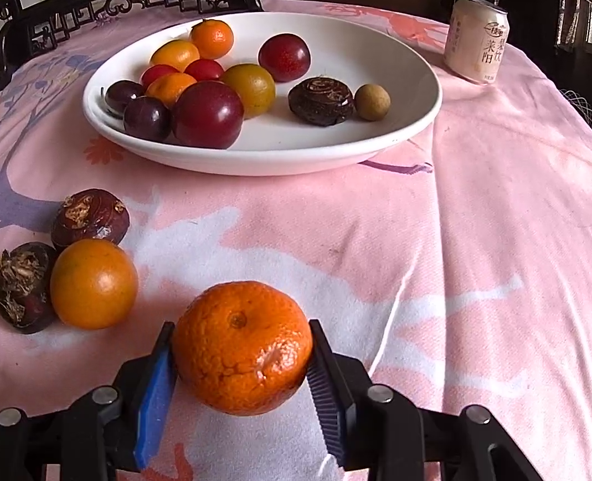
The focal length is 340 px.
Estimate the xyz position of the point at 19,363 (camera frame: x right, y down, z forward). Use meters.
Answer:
(-0.119, 0.055, 0.106)

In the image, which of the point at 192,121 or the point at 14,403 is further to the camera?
the point at 192,121

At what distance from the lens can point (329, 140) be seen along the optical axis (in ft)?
0.646

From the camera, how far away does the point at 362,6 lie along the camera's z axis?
455 millimetres

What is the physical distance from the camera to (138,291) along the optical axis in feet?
0.443

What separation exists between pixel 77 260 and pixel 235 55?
0.799 feet

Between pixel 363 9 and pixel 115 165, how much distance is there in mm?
473

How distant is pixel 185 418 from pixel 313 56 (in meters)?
0.292

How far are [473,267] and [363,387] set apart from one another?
9.9cm

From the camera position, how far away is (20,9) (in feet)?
0.914

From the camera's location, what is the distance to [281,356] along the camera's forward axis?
93 mm

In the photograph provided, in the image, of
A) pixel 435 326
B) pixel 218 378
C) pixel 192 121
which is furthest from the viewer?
pixel 192 121

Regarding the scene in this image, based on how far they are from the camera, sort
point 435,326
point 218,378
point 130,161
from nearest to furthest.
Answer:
point 218,378, point 435,326, point 130,161

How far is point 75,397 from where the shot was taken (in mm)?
102

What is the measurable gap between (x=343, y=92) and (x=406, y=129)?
0.057 metres

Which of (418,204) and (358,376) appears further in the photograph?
(418,204)

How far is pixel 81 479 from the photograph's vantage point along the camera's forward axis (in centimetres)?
4.3

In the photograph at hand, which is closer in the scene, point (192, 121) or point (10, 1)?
point (192, 121)

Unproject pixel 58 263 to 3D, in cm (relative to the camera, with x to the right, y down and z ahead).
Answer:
(-9.1, 0.9, 10.9)

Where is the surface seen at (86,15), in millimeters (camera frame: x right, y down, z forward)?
(-279, -324, 336)

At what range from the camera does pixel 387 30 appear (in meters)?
0.381

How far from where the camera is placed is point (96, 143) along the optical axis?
0.194 meters
